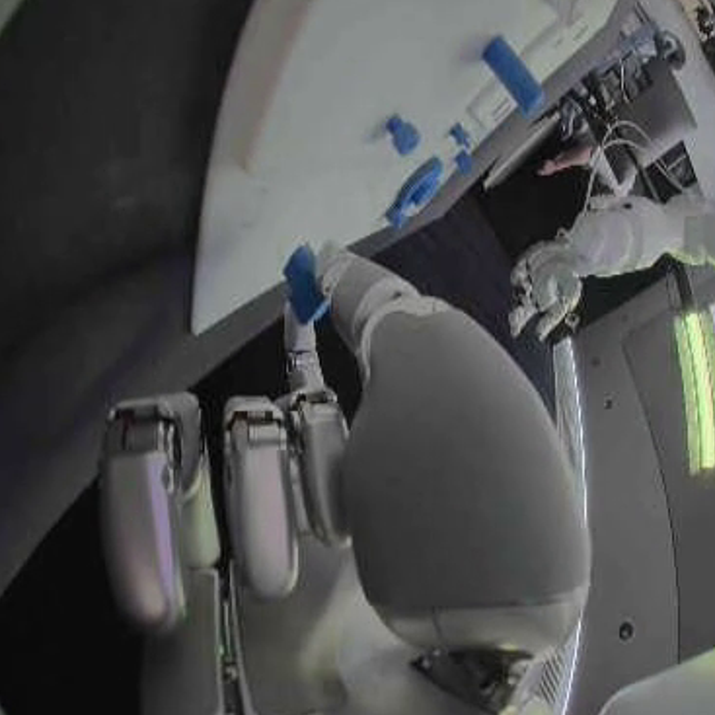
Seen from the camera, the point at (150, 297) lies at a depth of 10.6 centimetres.
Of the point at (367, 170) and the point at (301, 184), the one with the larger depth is the point at (367, 170).
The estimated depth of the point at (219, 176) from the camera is 8.5 centimetres.
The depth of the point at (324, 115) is 7.9 centimetres.
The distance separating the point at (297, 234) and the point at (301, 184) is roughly 4.5 centimetres.
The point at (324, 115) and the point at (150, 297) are 10.5 centimetres apart.
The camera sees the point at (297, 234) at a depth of 17.1 centimetres.
